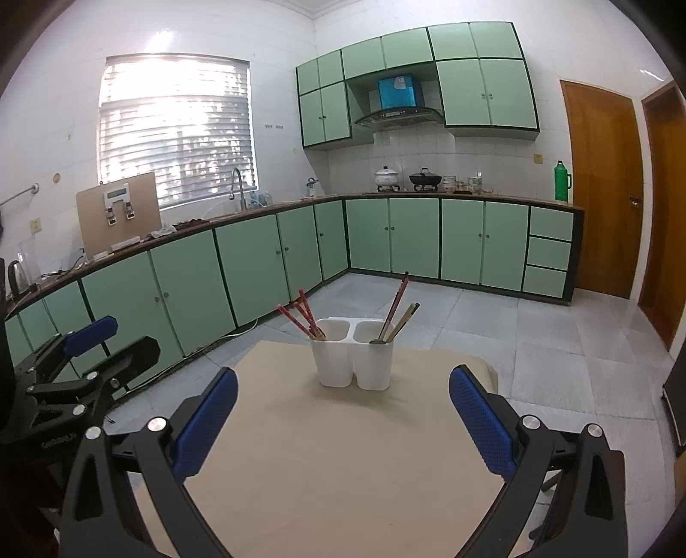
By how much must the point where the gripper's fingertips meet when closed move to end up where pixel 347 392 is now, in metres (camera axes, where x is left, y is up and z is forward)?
(-0.006, -0.158, 0.359)

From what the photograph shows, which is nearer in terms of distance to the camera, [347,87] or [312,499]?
[312,499]

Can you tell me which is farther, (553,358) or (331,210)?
(331,210)

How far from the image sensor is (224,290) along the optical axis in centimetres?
156.3

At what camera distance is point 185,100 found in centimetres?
140.9

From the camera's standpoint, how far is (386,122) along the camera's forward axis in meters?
2.120

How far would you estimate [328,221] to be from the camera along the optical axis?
231.5cm

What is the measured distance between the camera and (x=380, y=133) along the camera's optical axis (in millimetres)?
2489

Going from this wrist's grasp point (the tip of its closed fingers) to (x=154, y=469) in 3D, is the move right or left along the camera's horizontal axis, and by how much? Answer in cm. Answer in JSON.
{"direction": "left", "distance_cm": 5.5}

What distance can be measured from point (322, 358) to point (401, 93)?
250.5cm

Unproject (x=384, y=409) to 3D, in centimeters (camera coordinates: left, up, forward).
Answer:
(-7.3, -21.0, 43.7)

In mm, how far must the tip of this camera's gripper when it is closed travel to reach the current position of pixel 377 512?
285

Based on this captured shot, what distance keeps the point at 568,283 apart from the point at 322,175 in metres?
2.809

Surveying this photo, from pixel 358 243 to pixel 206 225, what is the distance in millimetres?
1519

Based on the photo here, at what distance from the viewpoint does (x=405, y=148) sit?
7.891ft

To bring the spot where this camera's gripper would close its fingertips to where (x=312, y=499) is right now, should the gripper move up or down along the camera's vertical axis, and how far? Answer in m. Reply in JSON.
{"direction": "down", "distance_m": 0.251}

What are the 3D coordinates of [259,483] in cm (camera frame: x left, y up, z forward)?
(12.6, -28.6, 30.2)

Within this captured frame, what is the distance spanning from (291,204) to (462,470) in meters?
1.958

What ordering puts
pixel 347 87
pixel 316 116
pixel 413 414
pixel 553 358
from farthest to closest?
1. pixel 316 116
2. pixel 347 87
3. pixel 553 358
4. pixel 413 414

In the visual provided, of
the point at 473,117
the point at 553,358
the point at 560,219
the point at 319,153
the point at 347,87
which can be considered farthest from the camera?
the point at 319,153

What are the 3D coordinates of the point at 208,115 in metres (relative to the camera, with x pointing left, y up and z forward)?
(1.139, 1.486, 1.633)

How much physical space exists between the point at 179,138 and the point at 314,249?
1.508 m

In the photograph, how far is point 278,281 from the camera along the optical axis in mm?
1911

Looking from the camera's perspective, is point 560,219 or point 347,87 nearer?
point 560,219

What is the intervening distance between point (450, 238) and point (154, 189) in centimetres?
218.6

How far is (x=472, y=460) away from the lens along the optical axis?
0.995 feet

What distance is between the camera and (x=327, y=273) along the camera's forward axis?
2.416 m
